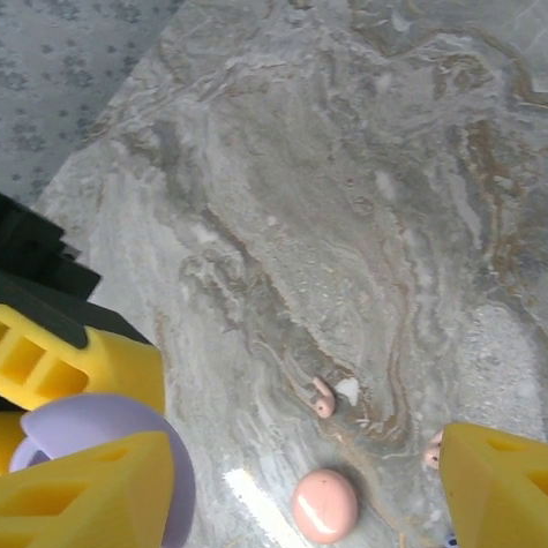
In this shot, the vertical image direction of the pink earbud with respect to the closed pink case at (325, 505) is up.
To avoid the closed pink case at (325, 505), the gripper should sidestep left.
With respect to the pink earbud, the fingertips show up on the left side of the frame.
